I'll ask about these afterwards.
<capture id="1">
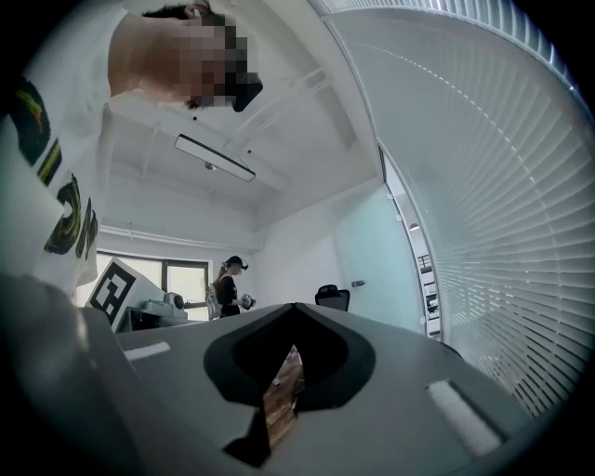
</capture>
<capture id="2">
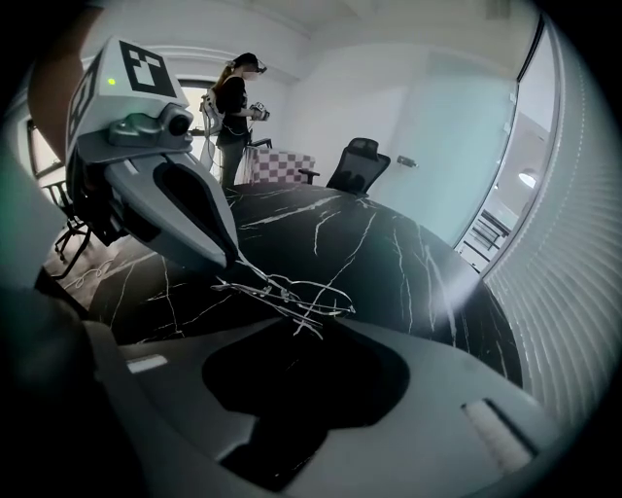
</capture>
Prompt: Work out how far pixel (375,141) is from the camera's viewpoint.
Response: Around 1.14 metres

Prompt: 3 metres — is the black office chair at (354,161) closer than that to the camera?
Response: Yes

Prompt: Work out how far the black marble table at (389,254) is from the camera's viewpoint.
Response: Around 0.26 metres

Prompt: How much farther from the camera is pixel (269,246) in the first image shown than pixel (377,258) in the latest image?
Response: 3.03 metres

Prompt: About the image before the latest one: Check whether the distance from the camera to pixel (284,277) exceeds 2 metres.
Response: Yes

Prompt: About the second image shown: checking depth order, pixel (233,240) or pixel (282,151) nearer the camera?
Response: Pixel (233,240)

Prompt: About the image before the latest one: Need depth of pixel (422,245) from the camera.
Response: Around 2.22 metres

